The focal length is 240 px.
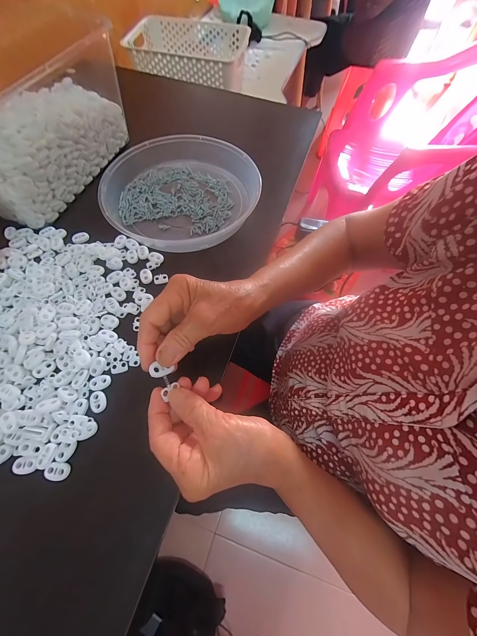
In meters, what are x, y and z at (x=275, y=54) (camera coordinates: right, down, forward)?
(0.143, -1.005, 0.912)

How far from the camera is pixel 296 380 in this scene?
0.339 m

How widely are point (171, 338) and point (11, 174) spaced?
0.314 m

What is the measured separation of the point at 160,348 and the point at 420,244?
0.823 feet

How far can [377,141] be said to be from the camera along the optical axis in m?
1.061

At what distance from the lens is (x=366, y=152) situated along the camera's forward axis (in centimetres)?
103.4

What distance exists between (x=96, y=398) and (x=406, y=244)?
0.351 metres

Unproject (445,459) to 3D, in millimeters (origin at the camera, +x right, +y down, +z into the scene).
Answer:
(143, 98, 165)

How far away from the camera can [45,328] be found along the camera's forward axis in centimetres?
28.4

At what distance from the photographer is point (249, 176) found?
0.392 meters

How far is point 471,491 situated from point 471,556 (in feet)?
0.126

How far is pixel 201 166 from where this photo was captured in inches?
16.87

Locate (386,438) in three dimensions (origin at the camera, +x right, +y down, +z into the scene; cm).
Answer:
(12.4, 10.1, 20.1)

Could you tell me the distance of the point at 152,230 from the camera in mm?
366

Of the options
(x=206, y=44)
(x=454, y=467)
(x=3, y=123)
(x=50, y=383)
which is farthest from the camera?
(x=206, y=44)

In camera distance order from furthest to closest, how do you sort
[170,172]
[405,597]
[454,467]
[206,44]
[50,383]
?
[206,44]
[170,172]
[50,383]
[405,597]
[454,467]

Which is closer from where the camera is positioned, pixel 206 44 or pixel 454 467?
pixel 454 467

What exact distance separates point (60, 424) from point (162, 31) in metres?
1.083

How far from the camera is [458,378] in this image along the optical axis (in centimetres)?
16.1

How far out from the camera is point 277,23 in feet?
3.229

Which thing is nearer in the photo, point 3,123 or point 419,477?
point 419,477

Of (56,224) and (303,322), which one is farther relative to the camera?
(303,322)

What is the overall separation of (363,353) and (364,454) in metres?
0.094
